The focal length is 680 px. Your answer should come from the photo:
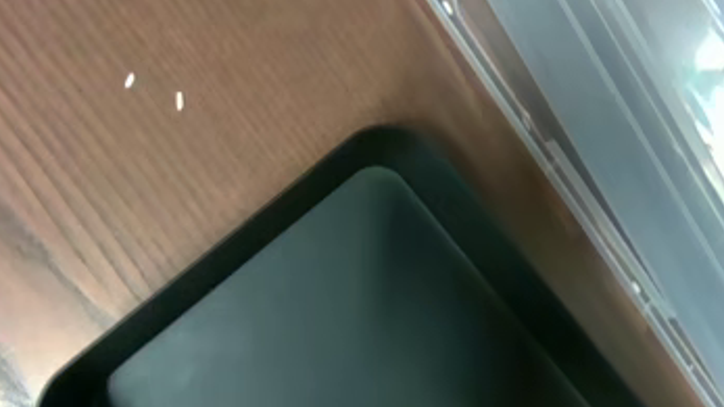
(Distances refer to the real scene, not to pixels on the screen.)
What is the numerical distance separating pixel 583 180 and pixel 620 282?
5.3cm

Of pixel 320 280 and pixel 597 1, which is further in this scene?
pixel 320 280

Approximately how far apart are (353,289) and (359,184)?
0.153 feet

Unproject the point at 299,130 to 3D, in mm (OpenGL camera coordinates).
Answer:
(-27, 32, -313)

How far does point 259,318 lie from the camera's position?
0.969ft

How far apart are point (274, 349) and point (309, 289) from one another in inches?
1.19

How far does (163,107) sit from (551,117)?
177 mm

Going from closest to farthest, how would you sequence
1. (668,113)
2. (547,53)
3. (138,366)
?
(668,113)
(138,366)
(547,53)

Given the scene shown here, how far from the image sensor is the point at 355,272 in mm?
303

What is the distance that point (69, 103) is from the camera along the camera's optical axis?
302mm

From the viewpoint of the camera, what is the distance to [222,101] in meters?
0.311

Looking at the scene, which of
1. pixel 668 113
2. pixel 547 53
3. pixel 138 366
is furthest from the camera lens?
pixel 547 53

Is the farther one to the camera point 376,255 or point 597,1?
point 376,255

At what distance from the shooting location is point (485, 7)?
329 millimetres

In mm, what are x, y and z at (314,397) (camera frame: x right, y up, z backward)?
(-21, -85, -293)

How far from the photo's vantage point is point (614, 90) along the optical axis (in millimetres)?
253

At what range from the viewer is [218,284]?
0.295m

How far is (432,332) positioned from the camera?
303 mm

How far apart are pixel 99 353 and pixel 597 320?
224 millimetres

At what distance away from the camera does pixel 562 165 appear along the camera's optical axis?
32.2 cm

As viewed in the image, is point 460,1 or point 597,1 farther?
point 460,1

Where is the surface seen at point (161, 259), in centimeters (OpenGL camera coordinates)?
(-8.5, -2.5, -29.8)

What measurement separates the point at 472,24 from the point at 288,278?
0.485 feet
